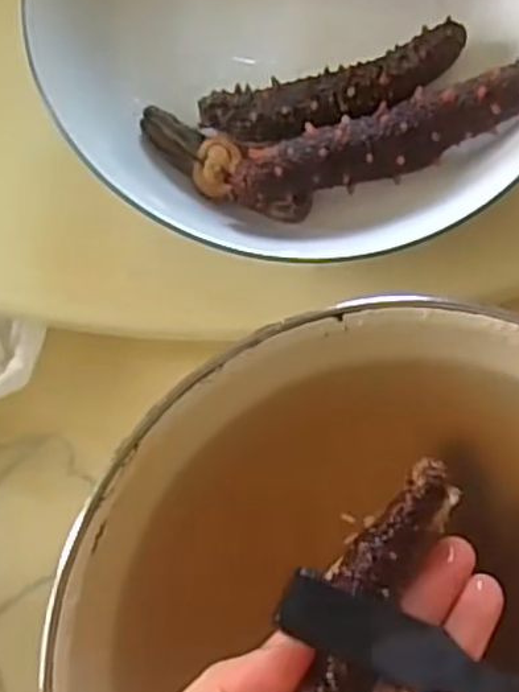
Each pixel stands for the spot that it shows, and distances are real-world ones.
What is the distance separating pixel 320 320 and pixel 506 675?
0.14m

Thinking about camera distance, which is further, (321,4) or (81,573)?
(321,4)

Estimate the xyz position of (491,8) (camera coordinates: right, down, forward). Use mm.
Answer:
(85, -123, 291)

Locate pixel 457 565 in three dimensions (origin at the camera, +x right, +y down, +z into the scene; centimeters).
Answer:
(5.9, 6.5, 23.7)

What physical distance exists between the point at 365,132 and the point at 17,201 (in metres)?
0.13

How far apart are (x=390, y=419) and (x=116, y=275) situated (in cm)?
11.0

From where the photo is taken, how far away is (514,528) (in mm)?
283

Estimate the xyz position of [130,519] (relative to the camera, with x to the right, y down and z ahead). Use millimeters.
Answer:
(-38, 52, 251)

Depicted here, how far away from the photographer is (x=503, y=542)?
0.931 ft

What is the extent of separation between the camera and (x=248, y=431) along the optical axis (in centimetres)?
27.6

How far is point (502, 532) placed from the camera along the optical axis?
28.4 centimetres

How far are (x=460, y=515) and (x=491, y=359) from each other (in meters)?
0.07

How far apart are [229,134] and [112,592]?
15.1 cm

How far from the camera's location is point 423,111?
0.27m

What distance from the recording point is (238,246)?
0.843ft

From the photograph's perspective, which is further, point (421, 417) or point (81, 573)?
point (421, 417)

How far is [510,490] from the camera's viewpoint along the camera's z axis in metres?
0.28

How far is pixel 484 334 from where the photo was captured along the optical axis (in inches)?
9.68

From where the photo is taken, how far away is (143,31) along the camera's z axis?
0.967 feet

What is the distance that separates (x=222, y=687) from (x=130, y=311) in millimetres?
138
